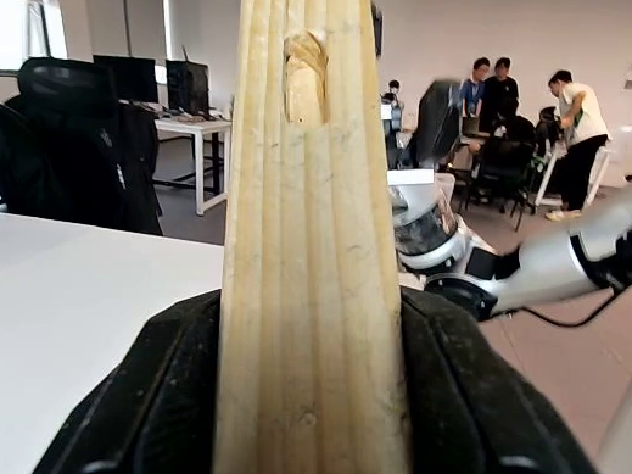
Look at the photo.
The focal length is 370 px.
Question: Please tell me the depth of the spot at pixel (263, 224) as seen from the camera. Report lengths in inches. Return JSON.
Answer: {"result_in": 3.4}

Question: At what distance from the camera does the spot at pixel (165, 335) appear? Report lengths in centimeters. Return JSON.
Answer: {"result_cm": 6.7}

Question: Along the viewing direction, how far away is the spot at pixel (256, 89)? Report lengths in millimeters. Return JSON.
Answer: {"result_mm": 103}

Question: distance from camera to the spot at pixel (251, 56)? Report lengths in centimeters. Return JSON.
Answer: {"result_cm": 10.7}

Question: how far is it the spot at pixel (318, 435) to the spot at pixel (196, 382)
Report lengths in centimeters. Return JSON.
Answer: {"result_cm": 2.5}

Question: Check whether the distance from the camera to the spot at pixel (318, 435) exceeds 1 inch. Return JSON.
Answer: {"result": true}

